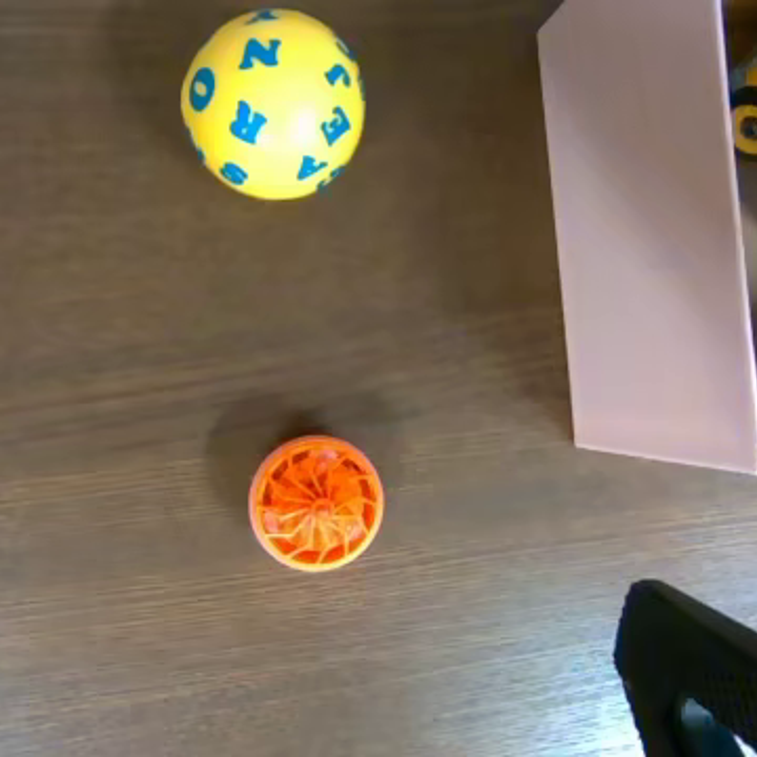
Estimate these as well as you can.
To be level with the yellow ball, the gripper must still advance 17.2 cm.
To be level with the orange ridged disc, the gripper must still advance 13.9 cm.
In the plane at right angles to the fingers, the tool must move to align with the yellow ball by 0.9 cm left and 6.0 cm up.
